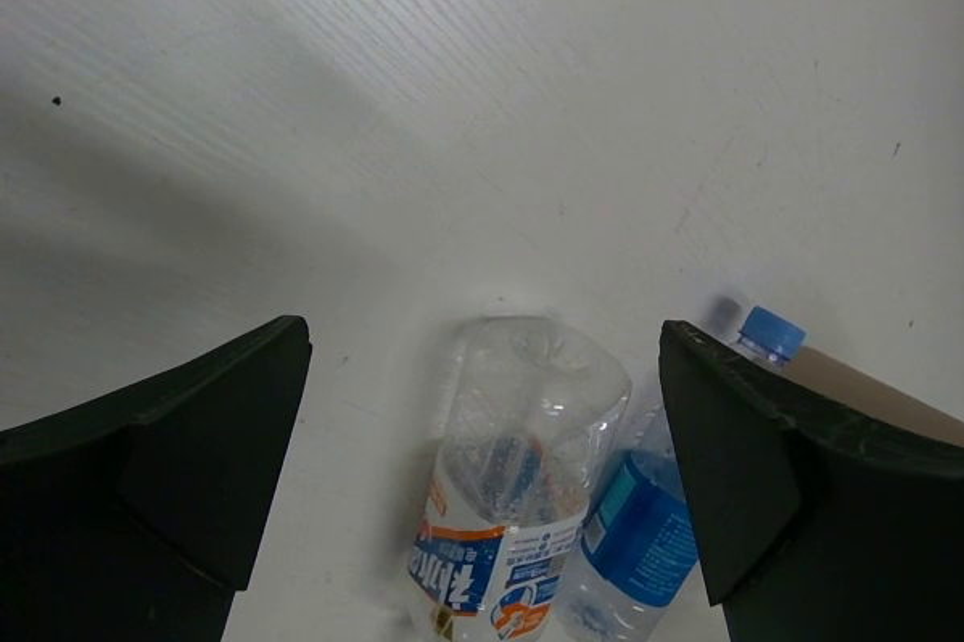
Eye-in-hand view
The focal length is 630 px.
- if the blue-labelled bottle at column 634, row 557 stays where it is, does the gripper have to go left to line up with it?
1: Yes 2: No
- 2
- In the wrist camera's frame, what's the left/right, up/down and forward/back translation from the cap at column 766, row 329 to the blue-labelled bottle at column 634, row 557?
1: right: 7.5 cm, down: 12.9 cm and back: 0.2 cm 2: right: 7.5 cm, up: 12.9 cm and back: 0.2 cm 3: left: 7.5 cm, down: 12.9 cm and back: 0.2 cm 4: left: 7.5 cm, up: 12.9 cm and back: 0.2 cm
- 3
